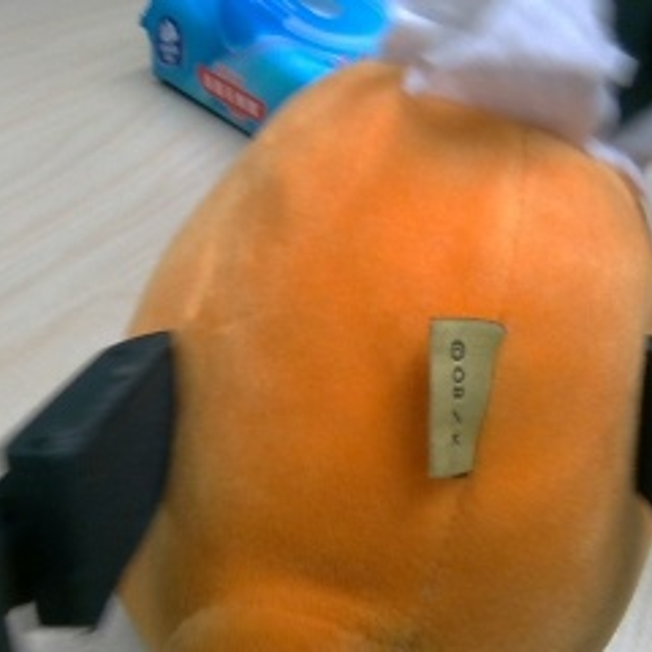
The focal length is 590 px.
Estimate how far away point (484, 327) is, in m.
0.076
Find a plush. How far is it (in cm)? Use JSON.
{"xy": [368, 232], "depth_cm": 8.2}
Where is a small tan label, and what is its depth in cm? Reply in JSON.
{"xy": [465, 397], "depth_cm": 7.6}
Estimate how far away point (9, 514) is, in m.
0.062
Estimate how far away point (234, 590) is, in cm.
7.8
